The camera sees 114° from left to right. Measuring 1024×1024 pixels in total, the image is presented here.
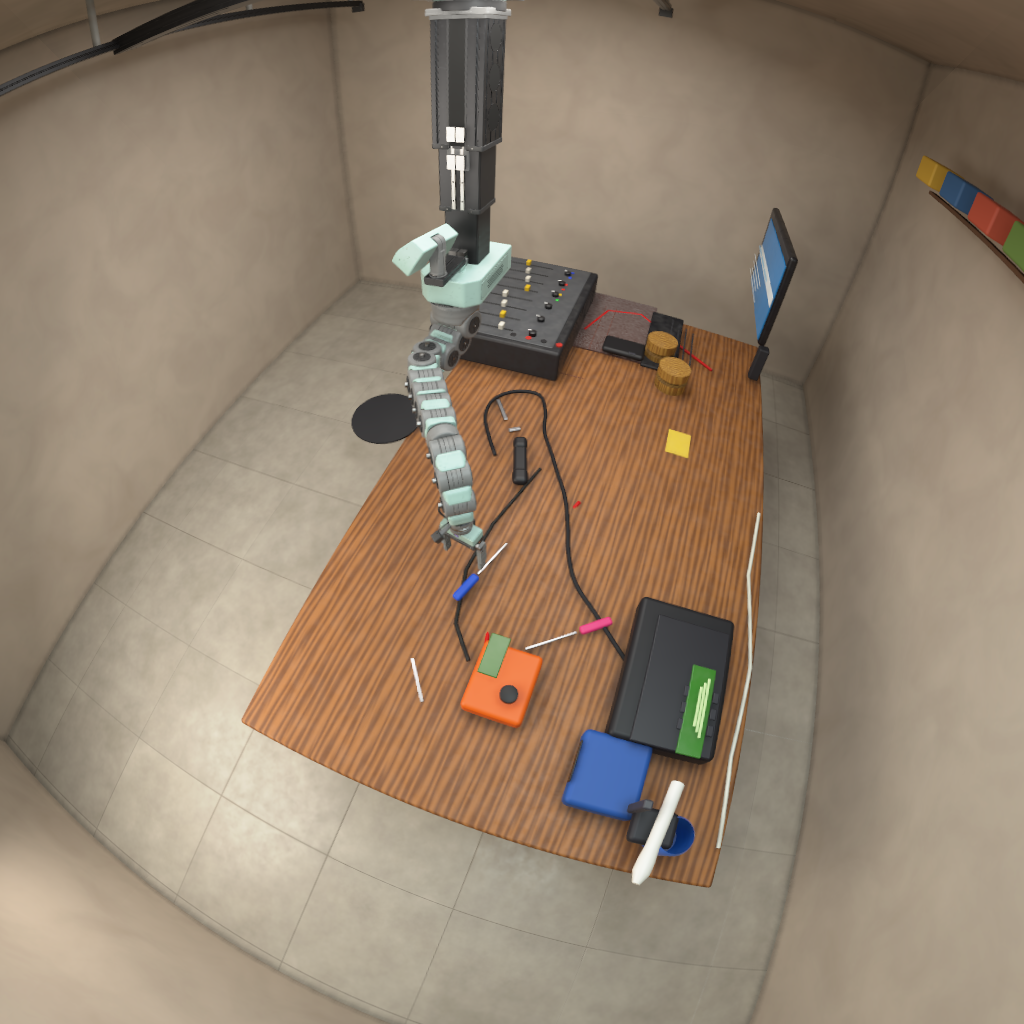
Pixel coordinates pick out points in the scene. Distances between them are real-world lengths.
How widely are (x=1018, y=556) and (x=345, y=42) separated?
4.675 meters

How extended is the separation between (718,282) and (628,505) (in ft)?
7.781

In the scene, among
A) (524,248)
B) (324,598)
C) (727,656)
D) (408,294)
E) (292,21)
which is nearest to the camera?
(727,656)

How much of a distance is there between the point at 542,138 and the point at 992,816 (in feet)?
13.300

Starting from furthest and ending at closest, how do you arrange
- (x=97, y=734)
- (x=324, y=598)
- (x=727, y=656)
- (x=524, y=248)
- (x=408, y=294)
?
(x=408, y=294), (x=524, y=248), (x=97, y=734), (x=324, y=598), (x=727, y=656)

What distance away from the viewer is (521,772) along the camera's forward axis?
1.285 meters

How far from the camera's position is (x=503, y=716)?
52.34 inches

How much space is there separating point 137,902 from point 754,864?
2554mm

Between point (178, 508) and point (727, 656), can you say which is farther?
point (178, 508)

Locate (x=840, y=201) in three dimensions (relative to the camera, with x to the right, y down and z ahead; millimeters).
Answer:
(2111, -1995, 2400)

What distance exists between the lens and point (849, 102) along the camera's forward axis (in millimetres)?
1879

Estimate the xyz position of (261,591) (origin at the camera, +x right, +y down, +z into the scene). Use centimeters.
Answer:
(-126.9, 40.3, 237.1)

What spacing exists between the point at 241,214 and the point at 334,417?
1522 mm

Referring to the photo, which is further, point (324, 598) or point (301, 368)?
point (301, 368)

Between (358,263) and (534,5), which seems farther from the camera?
(358,263)

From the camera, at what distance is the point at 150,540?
98.54 inches

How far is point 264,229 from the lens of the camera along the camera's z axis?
2.840m

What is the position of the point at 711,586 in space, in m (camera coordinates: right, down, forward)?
(0.682, 0.255, 1.654)

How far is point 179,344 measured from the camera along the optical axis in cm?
253.1

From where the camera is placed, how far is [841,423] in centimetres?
270.4

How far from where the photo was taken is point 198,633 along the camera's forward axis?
220.3cm

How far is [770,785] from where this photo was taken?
6.168 feet

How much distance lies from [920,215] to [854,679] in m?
2.442
